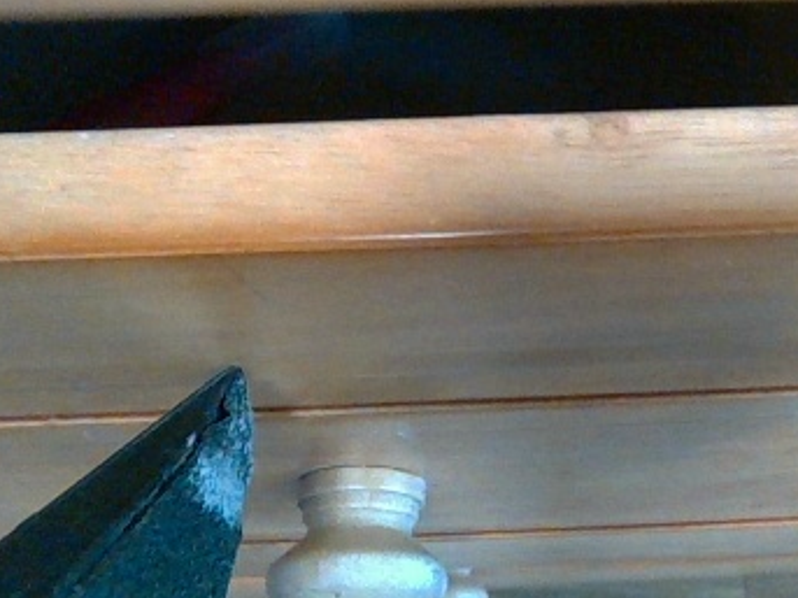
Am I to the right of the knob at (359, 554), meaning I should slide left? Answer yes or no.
yes
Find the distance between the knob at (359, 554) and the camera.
4.4 inches
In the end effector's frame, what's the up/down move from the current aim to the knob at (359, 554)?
1.0 inches down
